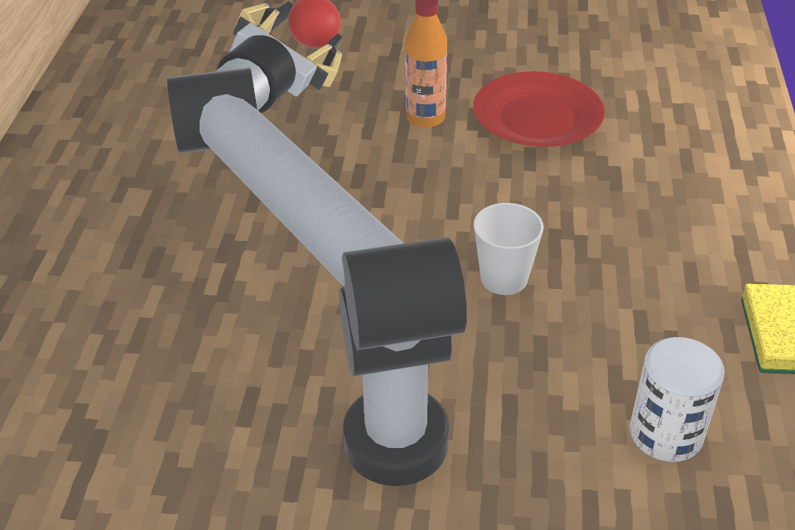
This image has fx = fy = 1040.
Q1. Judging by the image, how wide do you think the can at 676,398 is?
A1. around 0.07 metres

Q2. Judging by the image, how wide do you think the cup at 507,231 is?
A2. around 0.07 metres

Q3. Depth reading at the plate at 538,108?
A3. around 1.47 metres

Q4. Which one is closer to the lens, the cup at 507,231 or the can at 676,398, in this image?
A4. the can

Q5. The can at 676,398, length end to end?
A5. around 0.12 metres

